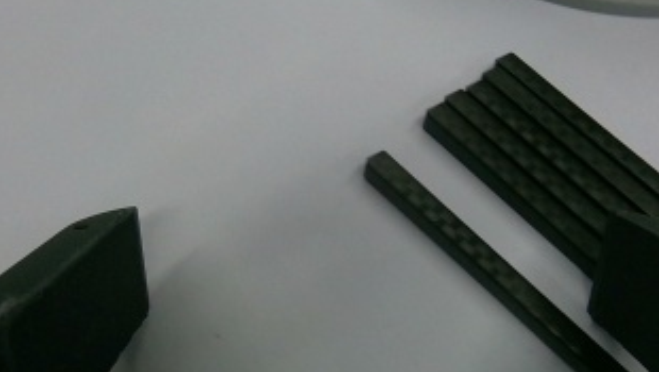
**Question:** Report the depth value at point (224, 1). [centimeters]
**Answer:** 14.0 cm

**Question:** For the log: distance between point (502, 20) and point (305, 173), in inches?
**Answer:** 3.0 in

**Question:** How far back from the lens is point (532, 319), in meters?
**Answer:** 0.095 m

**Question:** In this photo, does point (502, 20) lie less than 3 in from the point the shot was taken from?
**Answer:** no

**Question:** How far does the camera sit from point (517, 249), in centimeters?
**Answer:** 10.4 cm

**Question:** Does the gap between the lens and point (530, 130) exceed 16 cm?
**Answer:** no

